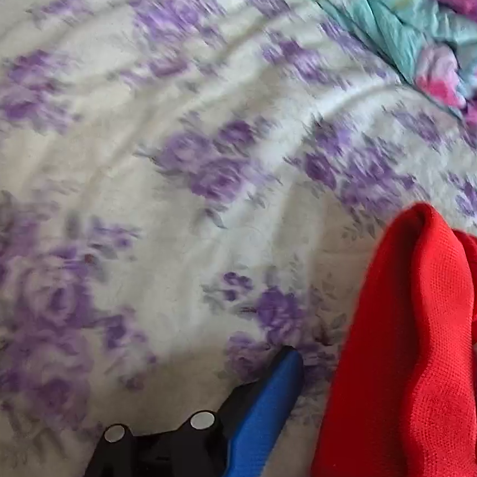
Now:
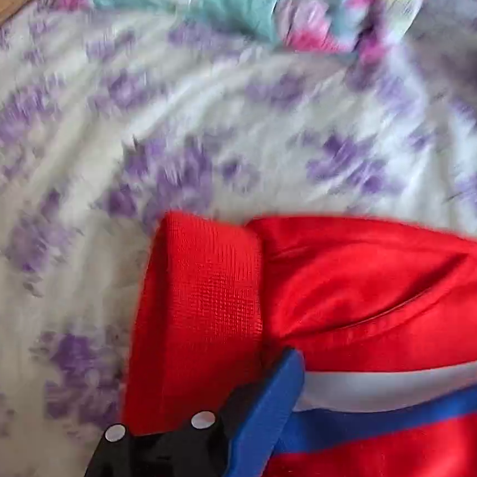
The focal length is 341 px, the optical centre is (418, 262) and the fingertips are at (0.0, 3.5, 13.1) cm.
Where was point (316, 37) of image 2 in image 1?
[447, 89]
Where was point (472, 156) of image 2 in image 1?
out of view
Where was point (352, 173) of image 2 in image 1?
out of view
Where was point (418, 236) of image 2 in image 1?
out of view
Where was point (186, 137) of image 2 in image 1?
[364, 135]
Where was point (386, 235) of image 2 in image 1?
out of view
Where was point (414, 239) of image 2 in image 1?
out of view
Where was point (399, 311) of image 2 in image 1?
out of view
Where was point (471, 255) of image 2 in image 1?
out of view
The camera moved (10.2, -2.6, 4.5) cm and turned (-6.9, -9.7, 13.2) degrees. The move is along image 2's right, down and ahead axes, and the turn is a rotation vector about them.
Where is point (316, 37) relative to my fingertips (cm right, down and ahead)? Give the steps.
Match in image 1: (447, 89)
Lens distortion: too large to triangulate
Depth by eye ≈ 20.3 cm
Right of the camera ≈ -7.6 cm
Down from the camera ≈ -16.6 cm
From the fingertips = (right, down, depth) - fingertips = (-7.6, -16.6, 20.3) - (0.0, 3.5, 13.1) = (-7.6, -20.1, 7.2) cm
Would closing now pinch that exact spot? no
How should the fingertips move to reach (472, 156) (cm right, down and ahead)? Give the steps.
Match in image 1: out of view, so can't triangulate
Depth by eye ≈ 25.5 cm
Right of the camera ≈ 4.2 cm
Down from the camera ≈ -8.3 cm
From the fingertips = (right, down, depth) - fingertips = (4.2, -8.3, 25.5) - (0.0, 3.5, 13.1) = (4.2, -11.8, 12.4) cm
Would closing now pinch that exact spot? no
